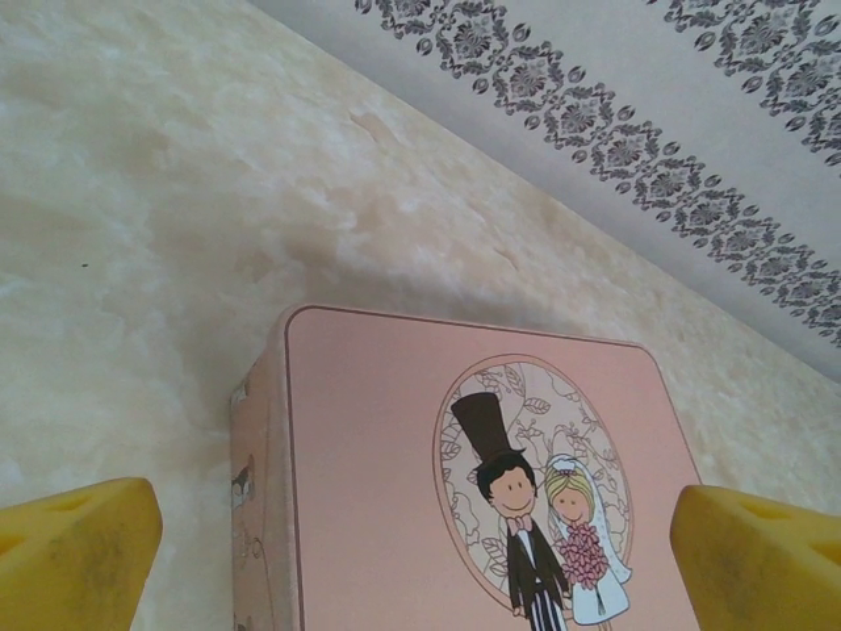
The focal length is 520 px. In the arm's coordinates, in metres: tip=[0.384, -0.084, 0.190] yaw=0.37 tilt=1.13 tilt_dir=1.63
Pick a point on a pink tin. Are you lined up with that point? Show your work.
Pink tin: pixel (439, 473)
Going straight down, the gripper lands at: (192, 589)
Offset right in the picture ≈ 0.068 m
Offset up in the picture ≈ 0.039 m
Picture right, in the arm's axes = (cos(yaw), sin(yaw)) = (cos(0.37), sin(0.37)) = (0.932, 0.362)
Picture up, in the arm's axes = (-sin(yaw), cos(yaw)) = (-0.362, 0.932)
Move = offset right · picture right + offset up · picture up = 0.068 · (0.932, 0.362) + 0.039 · (-0.362, 0.932) = (0.049, 0.061) m
New position = tip + move = (0.384, -0.084) + (0.049, 0.061) = (0.433, -0.023) m
Distance to move = √(0.049² + 0.061²) = 0.078 m
Lined up (within 0.02 m)? 0.078 ≥ 0.02, so no
